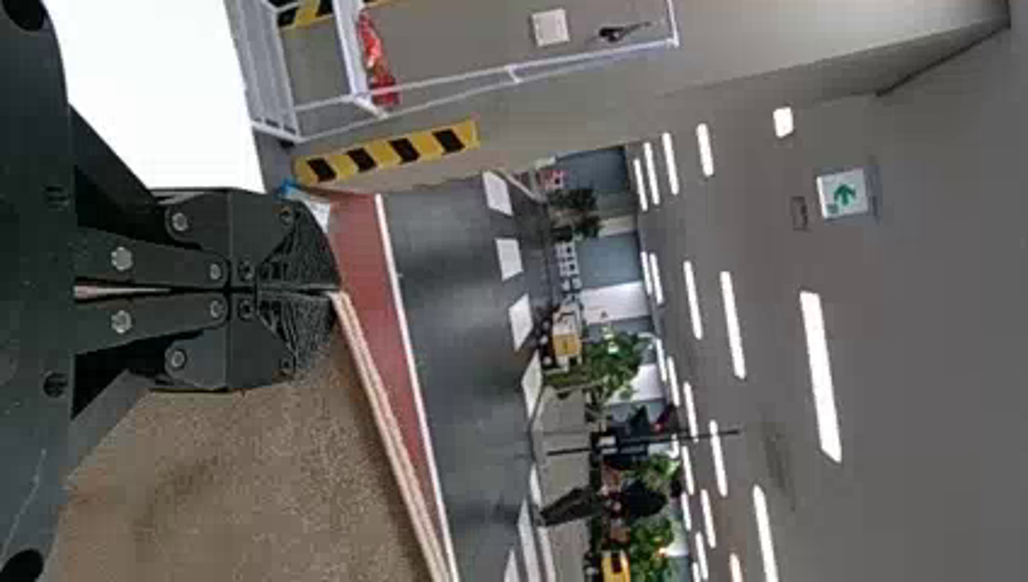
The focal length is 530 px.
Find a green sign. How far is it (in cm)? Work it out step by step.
Position in the image: (844, 192)
Edges: (840, 173), (847, 214)
Span in pixels = sqrt((847 - 840)^2 + (214 - 173)^2) = 42 px
True span: about 21.7 cm
Depth = focal length * true span / span in pixels = 530 * 21.7 / 42 = 273.8 cm
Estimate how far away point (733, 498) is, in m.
7.833
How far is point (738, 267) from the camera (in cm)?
565.6
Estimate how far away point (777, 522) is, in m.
5.781
